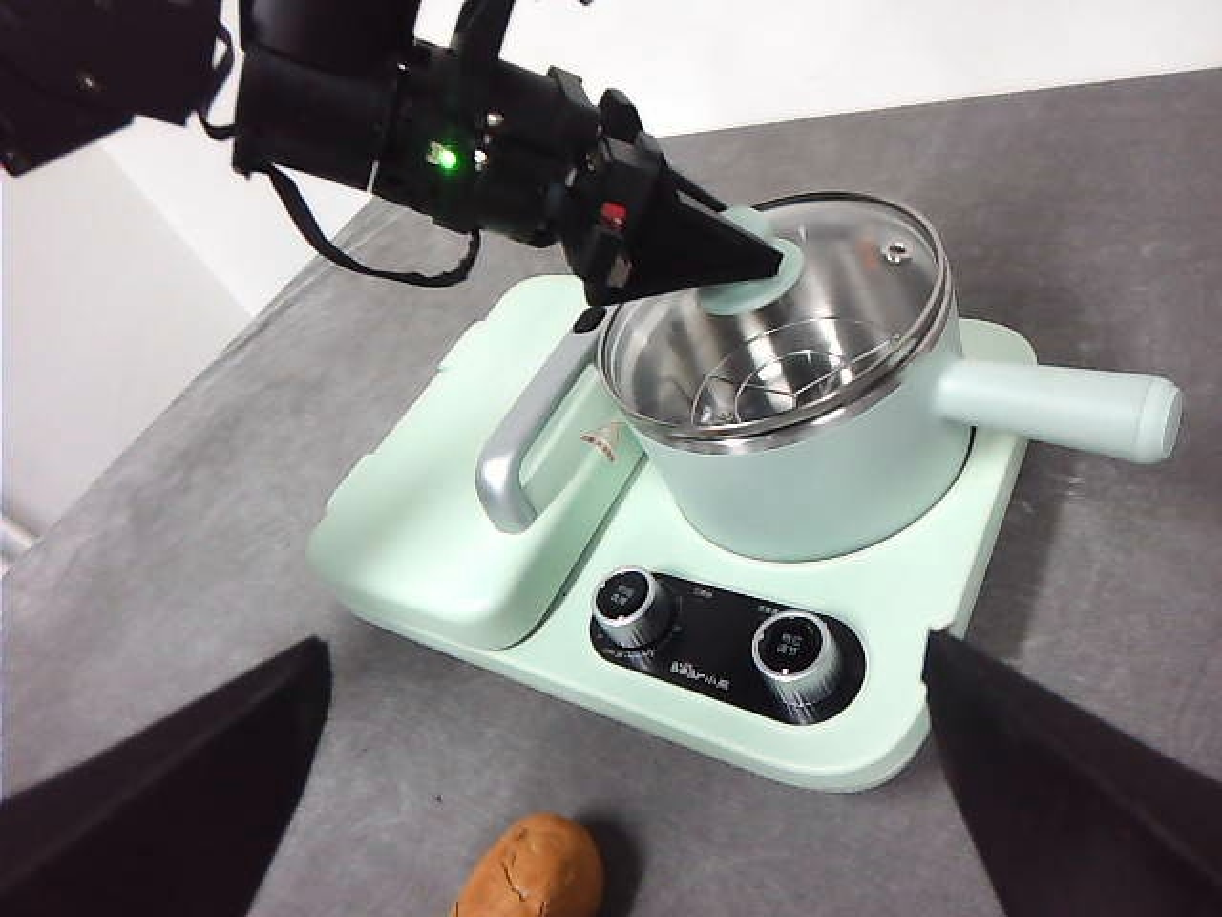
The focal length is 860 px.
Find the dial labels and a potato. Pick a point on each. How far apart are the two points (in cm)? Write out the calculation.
Dial labels: pixel (701, 671), depth ≈ 37.8 cm
Potato: pixel (529, 870), depth ≈ 36.0 cm
Gap across the image ≈ 10.7 cm
Depth gap = 37.8 − 36.0 = 1.8 cm
Total distance = √(gap across the image² + depth gap²) = √(10.7² + 1.8²) = 10.9 cm
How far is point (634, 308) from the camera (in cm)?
41.7
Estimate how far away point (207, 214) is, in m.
1.360
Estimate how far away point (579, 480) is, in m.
0.449
